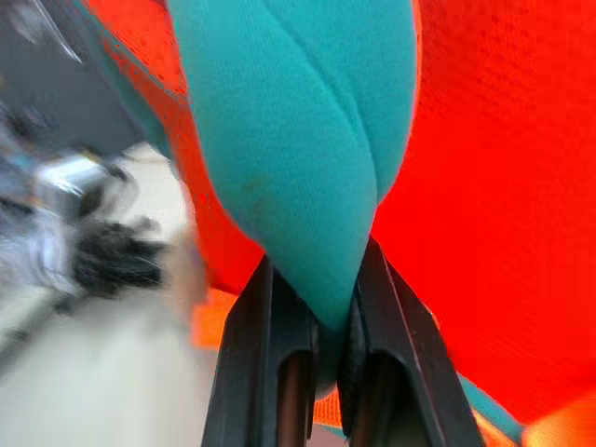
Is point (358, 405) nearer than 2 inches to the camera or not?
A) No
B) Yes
A
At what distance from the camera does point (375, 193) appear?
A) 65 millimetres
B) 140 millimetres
A
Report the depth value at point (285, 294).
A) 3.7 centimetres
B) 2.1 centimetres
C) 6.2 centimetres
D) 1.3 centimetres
C
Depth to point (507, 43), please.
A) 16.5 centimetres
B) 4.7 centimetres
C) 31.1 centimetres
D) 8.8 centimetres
D
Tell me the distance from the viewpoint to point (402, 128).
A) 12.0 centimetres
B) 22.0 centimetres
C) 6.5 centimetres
C
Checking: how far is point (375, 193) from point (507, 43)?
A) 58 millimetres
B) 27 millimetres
A
